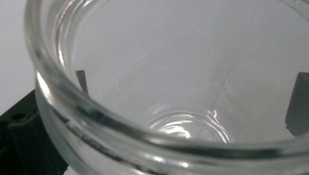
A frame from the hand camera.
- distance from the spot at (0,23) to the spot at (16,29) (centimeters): 2.4
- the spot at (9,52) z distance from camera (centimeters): 26.6
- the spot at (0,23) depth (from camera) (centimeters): 29.5
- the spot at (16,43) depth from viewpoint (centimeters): 27.5
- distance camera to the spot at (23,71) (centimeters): 25.0
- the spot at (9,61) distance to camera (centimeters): 25.9
